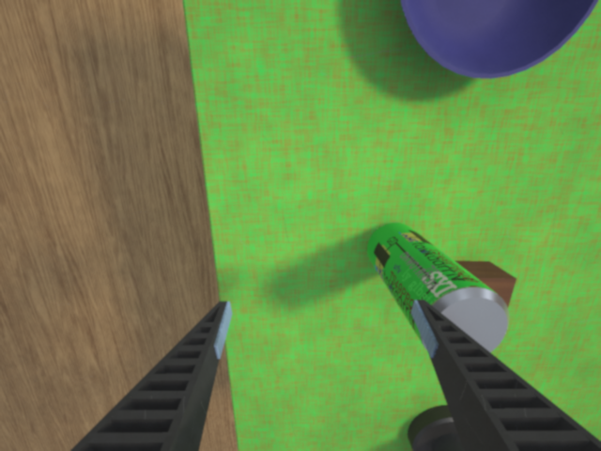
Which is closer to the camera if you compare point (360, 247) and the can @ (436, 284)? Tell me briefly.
The can @ (436, 284) is the nearer one.
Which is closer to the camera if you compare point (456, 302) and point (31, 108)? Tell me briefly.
Point (456, 302) is the nearer one.
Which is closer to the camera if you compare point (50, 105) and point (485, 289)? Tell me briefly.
Point (485, 289) is the nearer one.
